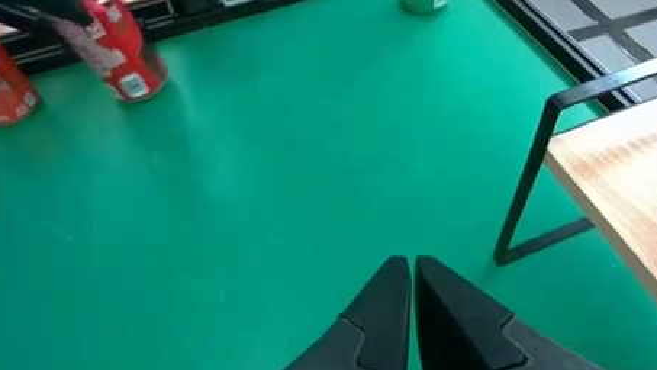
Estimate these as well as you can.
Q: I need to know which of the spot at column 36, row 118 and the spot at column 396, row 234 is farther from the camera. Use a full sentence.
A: Of the spot at column 36, row 118 and the spot at column 396, row 234, the one with the larger depth is the spot at column 36, row 118.
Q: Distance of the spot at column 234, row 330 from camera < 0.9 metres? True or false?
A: True.
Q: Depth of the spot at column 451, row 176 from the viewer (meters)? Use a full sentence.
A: The camera depth at the spot at column 451, row 176 is 0.439 metres.
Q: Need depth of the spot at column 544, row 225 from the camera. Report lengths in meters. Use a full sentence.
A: The z-distance from the camera to the spot at column 544, row 225 is 0.397 metres.
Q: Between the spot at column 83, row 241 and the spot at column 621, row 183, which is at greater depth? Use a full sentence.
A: Given the spot at column 83, row 241 and the spot at column 621, row 183, the farther one from the lens is the spot at column 83, row 241.
